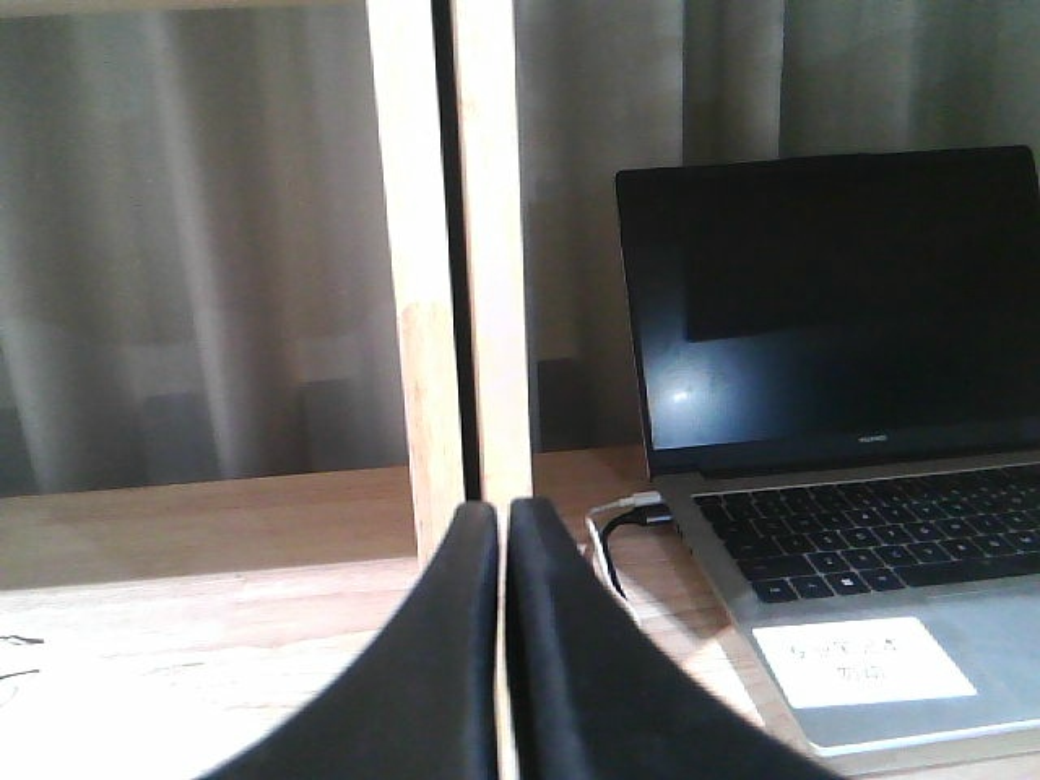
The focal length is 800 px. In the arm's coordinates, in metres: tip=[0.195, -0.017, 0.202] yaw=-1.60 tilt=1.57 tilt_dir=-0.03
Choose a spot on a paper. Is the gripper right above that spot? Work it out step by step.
Paper: pixel (853, 662)
Where the gripper would land: (502, 555)
Gap right in the image ~ 0.151 m
Gap up in the image ~ 0.177 m (measured parallel to the ground, though from here the point appears below the landing spot)
Image right, in the arm's axes = (cos(yaw), sin(yaw)) = (cos(-1.60), sin(-1.60)) = (-0.029, -1.000)
Image up, in the arm's axes = (-sin(yaw), cos(yaw)) = (1.000, -0.029)
Move = gap right * image right + gap up * image up = 0.151 * (-0.029, -1.000) + 0.177 * (1.000, -0.029) = (0.173, -0.156) m
Target = tip + move = (0.195, -0.017) + (0.173, -0.156) = (0.368, -0.173) m
Length of the move = sqrt(0.173**2 + (-0.156)**2) = 0.233 m
Lined up (within 0.02 m)? 0.233 >= 0.02, so no
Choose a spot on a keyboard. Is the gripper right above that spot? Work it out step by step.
Keyboard: pixel (966, 527)
Where the gripper would land: (502, 555)
Gap right in the image ~ 0.255 m
Gap up in the image ~ 0.275 m
Image right, in the arm's axes = (cos(yaw), sin(yaw)) = (cos(-1.60), sin(-1.60)) = (-0.029, -1.000)
Image up, in the arm's axes = (-sin(yaw), cos(yaw)) = (1.000, -0.029)
Move = gap right * image right + gap up * image up = 0.255 * (-0.029, -1.000) + 0.275 * (1.000, -0.029) = (0.268, -0.263) m
Target = tip + move = (0.195, -0.017) + (0.268, -0.263) = (0.463, -0.280) m
Length of the move = sqrt(0.268**2 + (-0.263)**2) = 0.375 m
Lined up (within 0.02 m)? 0.375 >= 0.02, so no
